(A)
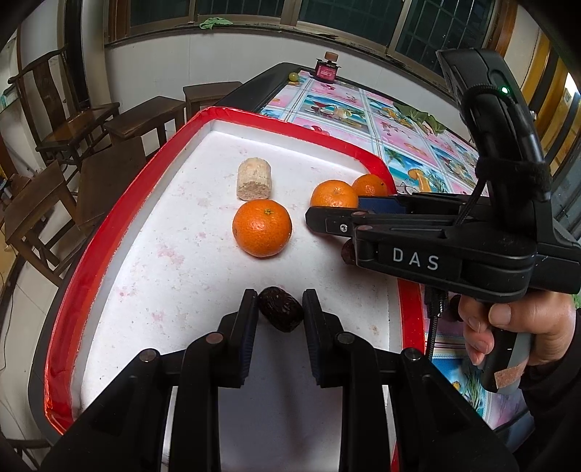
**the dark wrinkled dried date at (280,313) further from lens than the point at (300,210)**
No

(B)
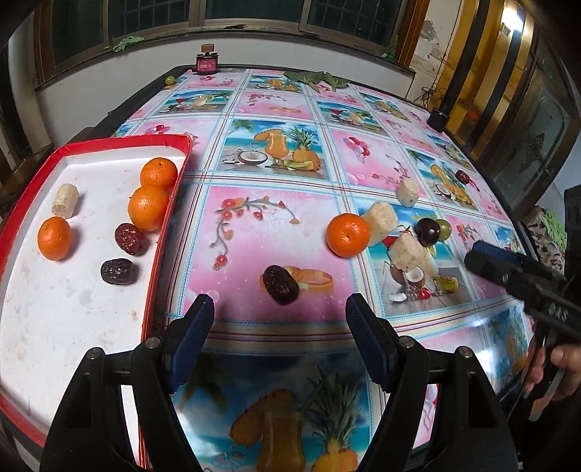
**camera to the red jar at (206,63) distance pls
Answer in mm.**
Approx. 425 millimetres

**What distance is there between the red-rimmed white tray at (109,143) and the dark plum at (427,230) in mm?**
Approx. 364 millimetres

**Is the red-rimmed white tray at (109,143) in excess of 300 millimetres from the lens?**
No

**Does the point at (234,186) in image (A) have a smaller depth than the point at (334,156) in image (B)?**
Yes

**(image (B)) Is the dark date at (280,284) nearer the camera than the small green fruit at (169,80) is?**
Yes

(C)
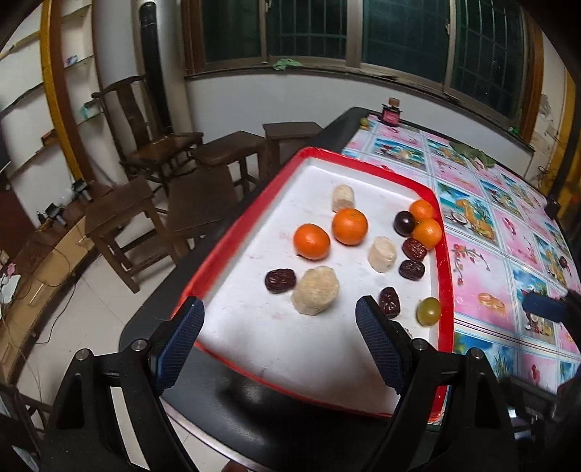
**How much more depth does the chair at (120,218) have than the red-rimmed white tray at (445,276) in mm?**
Approx. 602 millimetres

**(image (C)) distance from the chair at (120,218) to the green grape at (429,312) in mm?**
Approx. 1029 millimetres

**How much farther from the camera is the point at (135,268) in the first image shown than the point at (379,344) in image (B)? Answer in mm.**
53 millimetres

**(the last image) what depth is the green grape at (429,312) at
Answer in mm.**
Approx. 153 millimetres

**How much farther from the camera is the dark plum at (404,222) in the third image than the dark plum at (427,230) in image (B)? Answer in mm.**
33 millimetres

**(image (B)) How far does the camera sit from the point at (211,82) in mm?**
Approx. 412 millimetres

